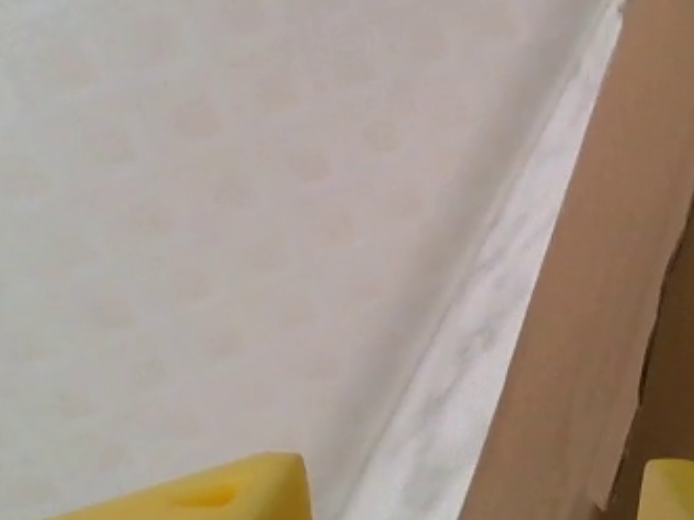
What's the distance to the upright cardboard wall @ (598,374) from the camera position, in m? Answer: roughly 0.171 m
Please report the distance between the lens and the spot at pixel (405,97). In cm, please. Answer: roughly 50.1 cm
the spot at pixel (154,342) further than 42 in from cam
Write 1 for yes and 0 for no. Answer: 0
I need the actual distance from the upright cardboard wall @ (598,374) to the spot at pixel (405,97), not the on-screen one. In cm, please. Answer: roughly 35.3 cm
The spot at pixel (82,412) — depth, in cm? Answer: roughly 53.0 cm
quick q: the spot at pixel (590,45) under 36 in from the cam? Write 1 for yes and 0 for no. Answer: 1
